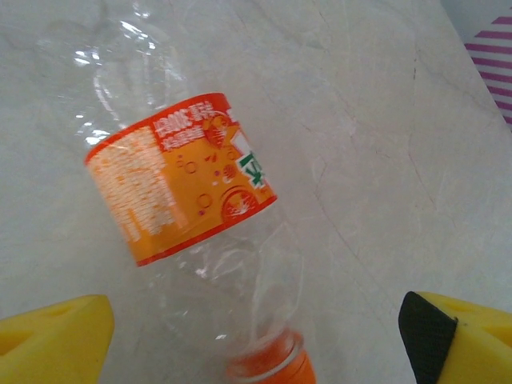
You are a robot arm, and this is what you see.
If the orange cap near 283,363 were pulled directly toward the bottle near 171,162, would it move to the right or left in the image?
Answer:
left
Suppose the bottle near 171,162 leans over sideways onto the orange cap near 283,363. Which side of the bottle near 171,162 should be propped, right or left, camera's view?
Answer:
right
